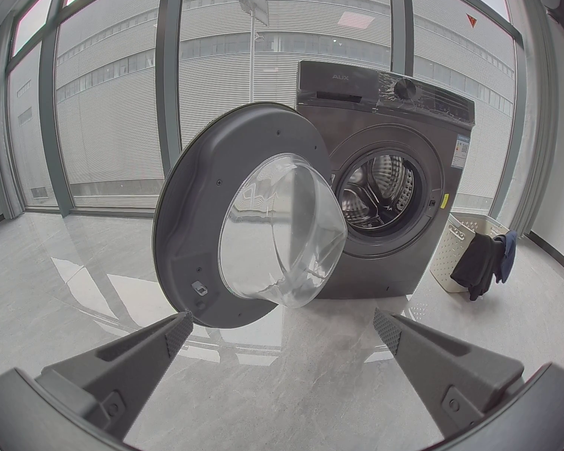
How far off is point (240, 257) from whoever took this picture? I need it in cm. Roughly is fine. 29
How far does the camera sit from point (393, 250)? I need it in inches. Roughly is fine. 26
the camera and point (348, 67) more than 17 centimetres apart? Yes
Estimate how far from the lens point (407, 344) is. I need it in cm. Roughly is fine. 7
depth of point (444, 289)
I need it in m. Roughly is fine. 0.81
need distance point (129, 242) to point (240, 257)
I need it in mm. 1234
